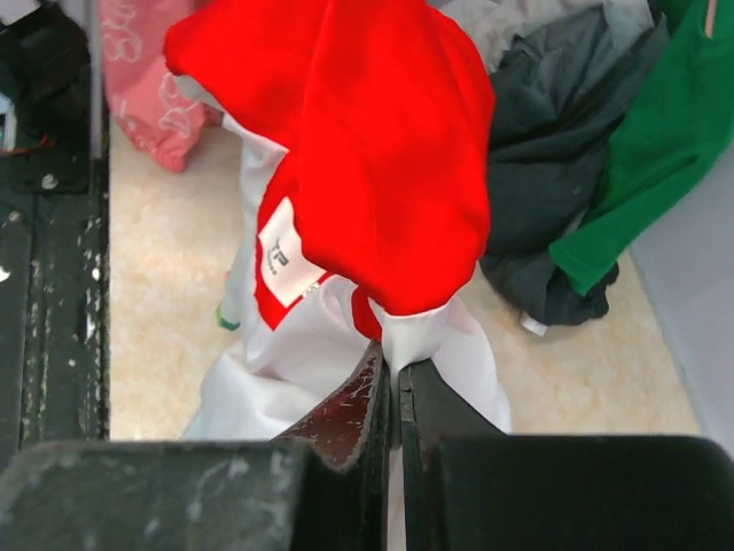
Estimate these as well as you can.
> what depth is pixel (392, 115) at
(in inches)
Around 5.2 in
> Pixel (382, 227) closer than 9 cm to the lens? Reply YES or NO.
NO
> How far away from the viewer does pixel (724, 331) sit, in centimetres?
Around 62.4 cm
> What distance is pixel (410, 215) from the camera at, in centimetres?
Around 12.7 cm
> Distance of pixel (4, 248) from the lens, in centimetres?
Around 53.2 cm
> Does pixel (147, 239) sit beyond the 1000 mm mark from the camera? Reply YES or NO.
NO
